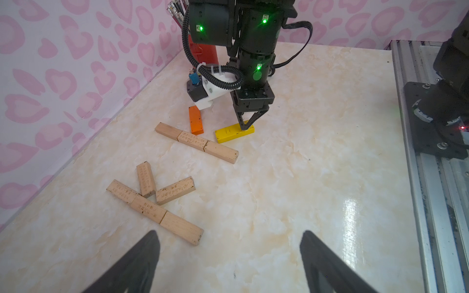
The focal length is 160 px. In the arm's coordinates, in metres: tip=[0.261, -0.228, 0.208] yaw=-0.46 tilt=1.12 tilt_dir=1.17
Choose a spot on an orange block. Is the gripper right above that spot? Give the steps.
Orange block: pixel (196, 122)
Going straight down, the gripper lands at: (246, 262)
Gap right in the image ≈ -0.108 m
Gap up in the image ≈ 0.275 m
Image right, in the arm's axes = (cos(yaw), sin(yaw)) = (cos(-0.46), sin(-0.46)) = (0.896, -0.444)
Image up, in the arm's axes = (-sin(yaw), cos(yaw)) = (0.444, 0.896)
Move = gap right × image right + gap up × image up = -0.108 × (0.896, -0.444) + 0.275 × (0.444, 0.896) = (0.025, 0.294) m
Target = tip + move = (0.261, -0.228) + (0.025, 0.294) = (0.286, 0.066) m
Length of the move = √(0.025² + 0.294²) = 0.295 m
Lined up (within 0.02 m)? 0.295 ≥ 0.02, so no
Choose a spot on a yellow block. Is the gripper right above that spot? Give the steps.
Yellow block: pixel (231, 133)
Going straight down, the gripper lands at: (246, 262)
Gap right in the image ≈ -0.020 m
Gap up in the image ≈ 0.231 m
Image right, in the arm's axes = (cos(yaw), sin(yaw)) = (cos(-0.46), sin(-0.46)) = (0.896, -0.444)
Image up, in the arm's axes = (-sin(yaw), cos(yaw)) = (0.444, 0.896)
Move = gap right × image right + gap up × image up = -0.020 × (0.896, -0.444) + 0.231 × (0.444, 0.896) = (0.085, 0.216) m
Target = tip + move = (0.261, -0.228) + (0.085, 0.216) = (0.346, -0.012) m
Length of the move = √(0.085² + 0.216²) = 0.232 m
Lined up (within 0.02 m)? 0.232 ≥ 0.02, so no
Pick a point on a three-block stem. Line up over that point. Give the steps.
Three-block stem: pixel (154, 210)
Going straight down, the gripper lands at: (246, 262)
Gap right in the image ≈ -0.165 m
Gap up in the image ≈ 0.077 m
Image right, in the arm's axes = (cos(yaw), sin(yaw)) = (cos(-0.46), sin(-0.46)) = (0.896, -0.444)
Image up, in the arm's axes = (-sin(yaw), cos(yaw)) = (0.444, 0.896)
Move = gap right × image right + gap up × image up = -0.165 × (0.896, -0.444) + 0.077 × (0.444, 0.896) = (-0.114, 0.142) m
Target = tip + move = (0.261, -0.228) + (-0.114, 0.142) = (0.147, -0.086) m
Length of the move = √((-0.114)² + 0.142²) = 0.182 m
Lined up before the move (within 0.02 m)? 0.182 ≥ 0.02, so no
